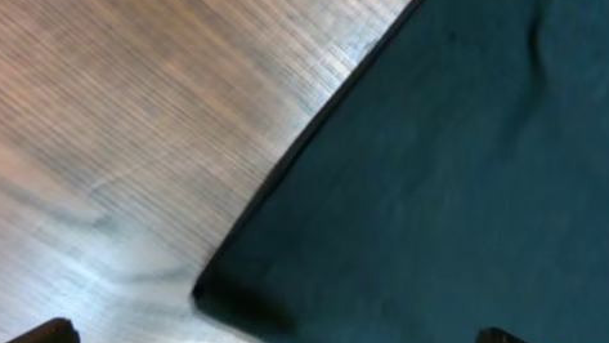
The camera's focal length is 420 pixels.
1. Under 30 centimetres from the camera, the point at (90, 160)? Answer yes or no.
yes
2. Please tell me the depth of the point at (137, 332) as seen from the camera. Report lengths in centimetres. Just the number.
17.6
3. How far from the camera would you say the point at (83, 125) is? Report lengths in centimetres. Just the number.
15.8
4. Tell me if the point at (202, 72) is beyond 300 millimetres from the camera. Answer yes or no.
no
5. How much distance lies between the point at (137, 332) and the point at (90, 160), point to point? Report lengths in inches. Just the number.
3.1
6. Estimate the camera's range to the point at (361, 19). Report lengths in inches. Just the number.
6.5
